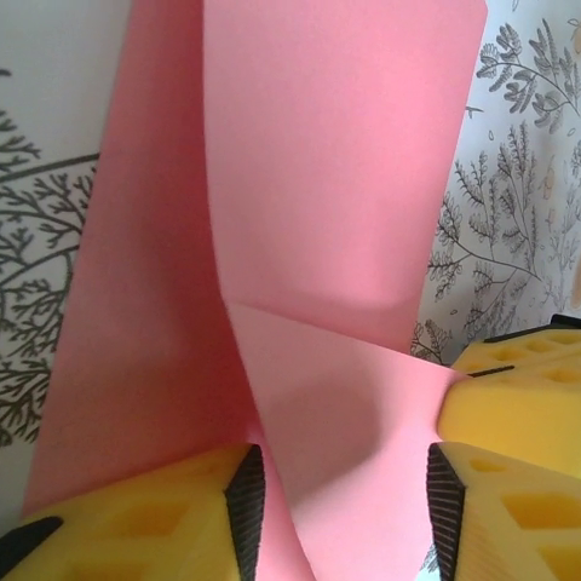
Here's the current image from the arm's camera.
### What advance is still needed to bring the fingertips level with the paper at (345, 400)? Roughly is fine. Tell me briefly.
20 mm from the fingertips.

